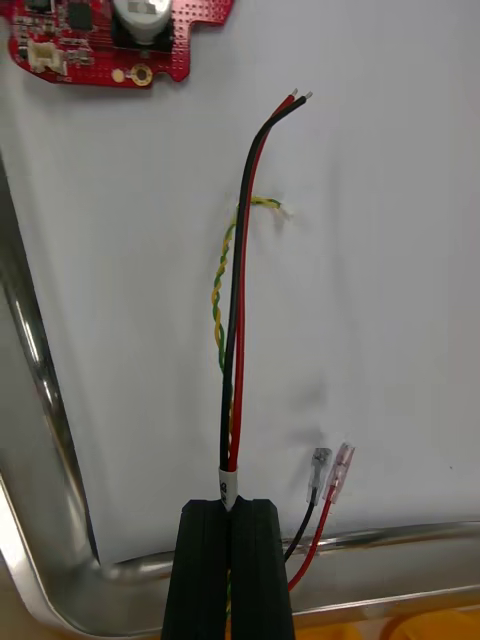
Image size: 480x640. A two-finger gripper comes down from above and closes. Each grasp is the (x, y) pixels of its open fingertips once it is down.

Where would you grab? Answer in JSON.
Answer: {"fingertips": [[179, 190], [305, 222]]}

